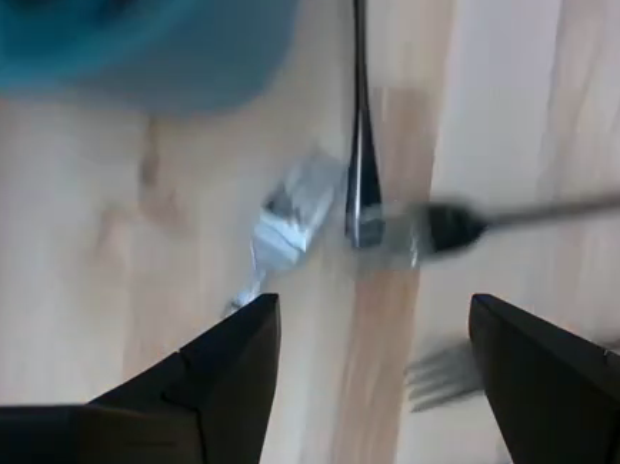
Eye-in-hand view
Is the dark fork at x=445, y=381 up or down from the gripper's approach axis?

down

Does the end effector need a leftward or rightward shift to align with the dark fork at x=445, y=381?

right

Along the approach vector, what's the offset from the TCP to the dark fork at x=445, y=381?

approximately 0.066 meters

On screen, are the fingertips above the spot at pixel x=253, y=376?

yes

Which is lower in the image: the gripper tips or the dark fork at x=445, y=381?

the dark fork at x=445, y=381

